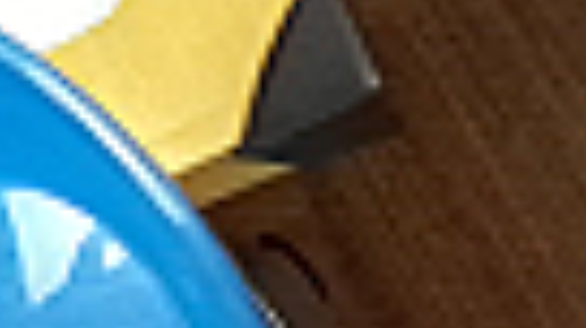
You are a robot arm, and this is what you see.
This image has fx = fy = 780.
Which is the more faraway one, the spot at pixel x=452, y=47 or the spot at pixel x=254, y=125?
The spot at pixel x=452, y=47
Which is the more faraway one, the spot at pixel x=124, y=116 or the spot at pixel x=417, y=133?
The spot at pixel x=417, y=133
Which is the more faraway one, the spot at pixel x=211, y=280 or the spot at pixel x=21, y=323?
The spot at pixel x=21, y=323
